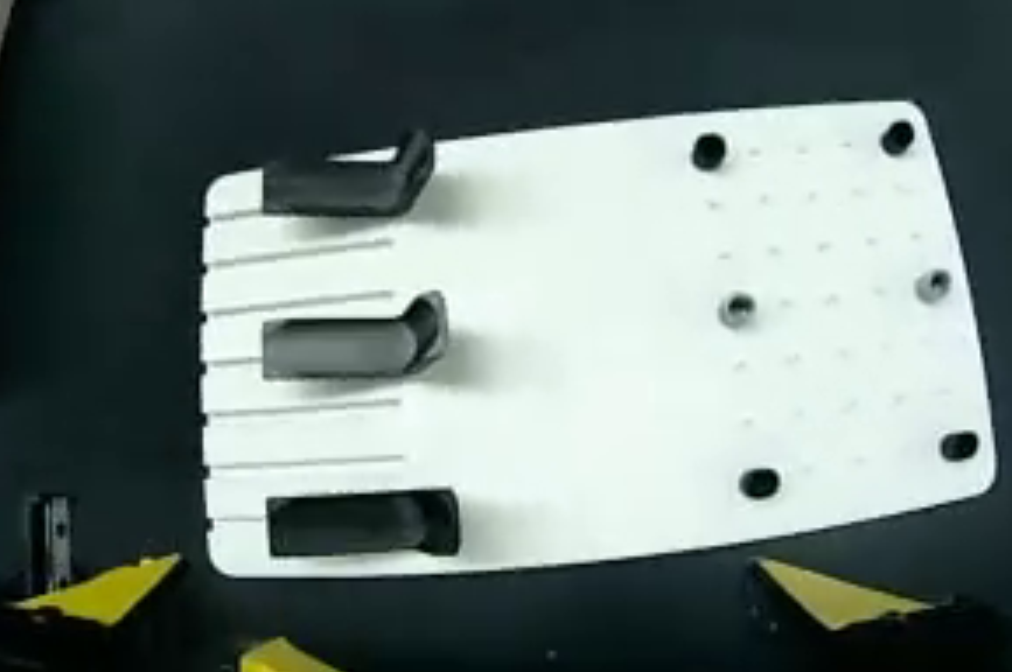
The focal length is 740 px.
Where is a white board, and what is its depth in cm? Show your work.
Pixel: (593, 414)
Endpoints: (564, 132), (608, 556)
Span in the image = √((608 − 564)² + (556 − 132)²) = 426 px
Physical span ≈ 15.7 cm
Distance from the camera = focal length × physical span / span in the image = 740 × 15.7 / 426 = 27.3 cm
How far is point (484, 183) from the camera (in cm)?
27.5
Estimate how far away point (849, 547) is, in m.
0.233
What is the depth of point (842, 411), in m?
0.238
